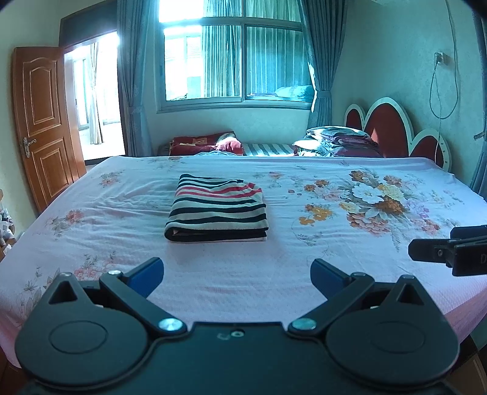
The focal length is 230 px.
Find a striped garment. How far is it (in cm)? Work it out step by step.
Pixel: (217, 209)
Edge pixels: (171, 207), (266, 207)
Apparent span = 266 − 171 = 95 px
Real span ≈ 21.4 cm
Depth = focal length × real span / apparent span = 230 × 21.4 / 95 = 51.8 cm
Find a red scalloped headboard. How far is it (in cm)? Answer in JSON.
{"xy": [392, 128], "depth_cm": 146.5}
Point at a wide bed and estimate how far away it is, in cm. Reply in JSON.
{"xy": [213, 273], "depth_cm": 39.2}
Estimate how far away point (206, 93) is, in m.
2.190
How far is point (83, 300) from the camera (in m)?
0.062
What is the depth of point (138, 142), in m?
2.029
